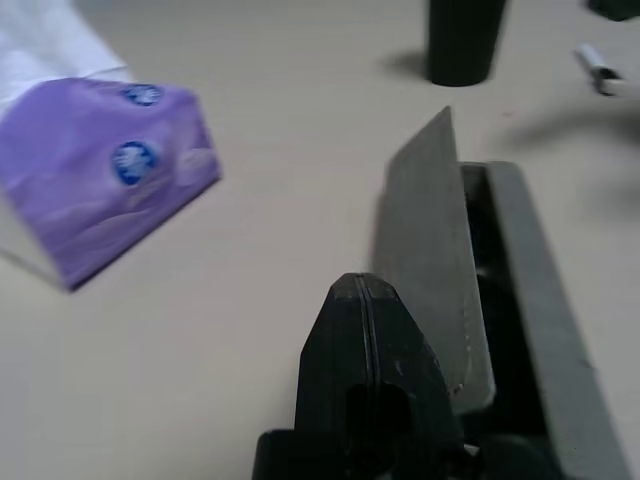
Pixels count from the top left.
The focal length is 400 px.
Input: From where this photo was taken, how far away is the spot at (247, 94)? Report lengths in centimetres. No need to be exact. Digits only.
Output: 38
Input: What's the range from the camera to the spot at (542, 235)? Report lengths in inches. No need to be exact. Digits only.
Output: 6
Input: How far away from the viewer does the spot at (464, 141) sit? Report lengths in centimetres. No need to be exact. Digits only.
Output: 27
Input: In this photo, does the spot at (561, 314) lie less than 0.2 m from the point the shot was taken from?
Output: yes
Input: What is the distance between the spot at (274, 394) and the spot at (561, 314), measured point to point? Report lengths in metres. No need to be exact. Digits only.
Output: 0.11
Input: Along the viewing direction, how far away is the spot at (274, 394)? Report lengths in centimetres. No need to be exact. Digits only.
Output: 15
